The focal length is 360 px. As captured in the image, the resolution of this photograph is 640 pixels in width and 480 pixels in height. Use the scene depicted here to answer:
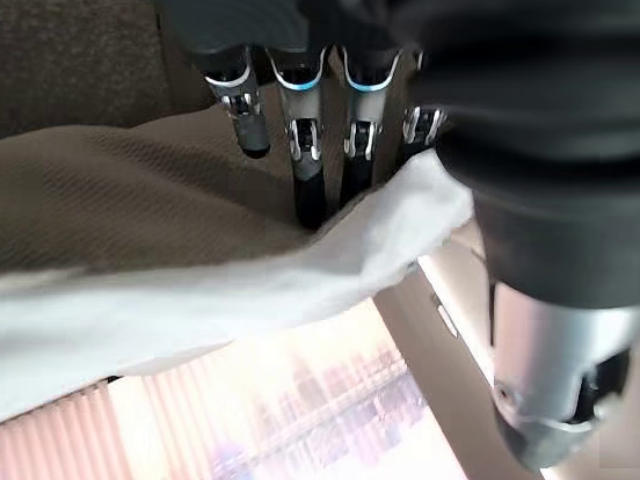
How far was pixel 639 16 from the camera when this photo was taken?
9.5 centimetres

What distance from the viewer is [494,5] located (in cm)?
10.4

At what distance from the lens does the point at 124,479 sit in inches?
61.18

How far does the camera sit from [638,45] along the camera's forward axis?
0.320 ft

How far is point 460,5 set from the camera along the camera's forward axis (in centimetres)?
10.8

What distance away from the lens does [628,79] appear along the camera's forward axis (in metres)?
0.102

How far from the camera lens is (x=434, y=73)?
0.423 feet

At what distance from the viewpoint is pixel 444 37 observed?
0.120m
